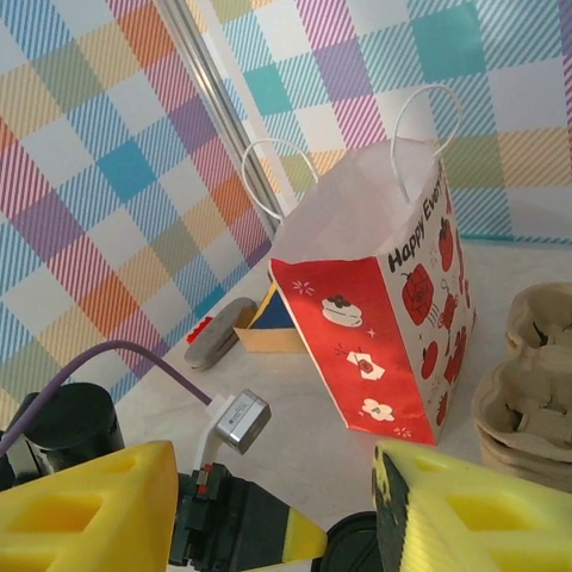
Input: If the arms must not cross, with one working from the image's left and the other from its right, which object goes to the right arm, the beige pulp cup carrier located at (548, 408) or the black lid located at (352, 551)?
Output: the beige pulp cup carrier
Input: If a divider were set up midway between the beige pulp cup carrier located at (548, 408) and the black lid located at (352, 551), which compartment would the black lid located at (352, 551) end up in, from the camera's view: left or right?
Output: left
